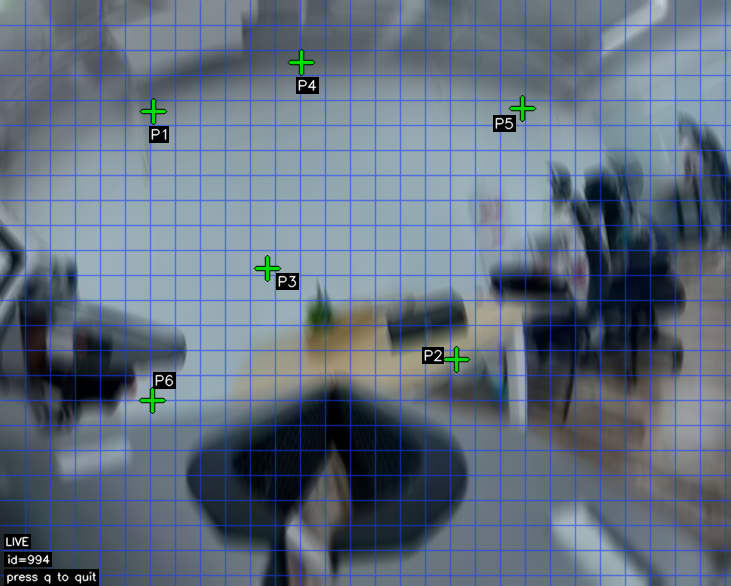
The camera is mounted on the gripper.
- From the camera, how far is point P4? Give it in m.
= 1.287
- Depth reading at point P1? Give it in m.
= 0.943
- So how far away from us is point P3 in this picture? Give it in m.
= 1.333
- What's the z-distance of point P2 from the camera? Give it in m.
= 0.607
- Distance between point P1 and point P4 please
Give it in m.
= 1.234
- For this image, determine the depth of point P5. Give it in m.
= 2.211
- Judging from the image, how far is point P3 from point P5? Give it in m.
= 3.666
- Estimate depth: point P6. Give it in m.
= 1.104
